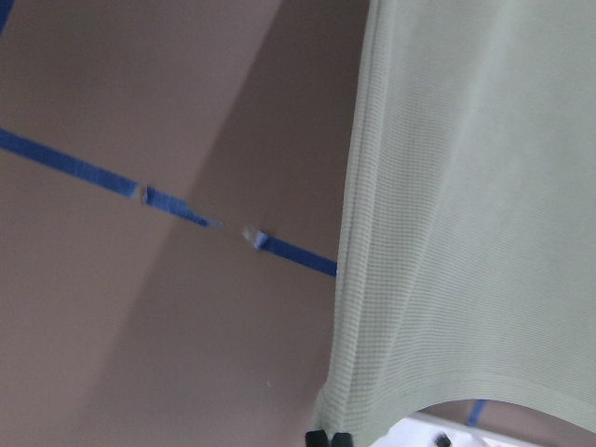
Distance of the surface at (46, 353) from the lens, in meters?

0.253 m

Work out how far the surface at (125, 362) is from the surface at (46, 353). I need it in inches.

1.7 in

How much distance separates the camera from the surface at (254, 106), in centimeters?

25.5 cm

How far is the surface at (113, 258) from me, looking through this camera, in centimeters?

25.1 cm

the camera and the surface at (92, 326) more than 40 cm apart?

no

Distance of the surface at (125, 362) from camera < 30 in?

yes

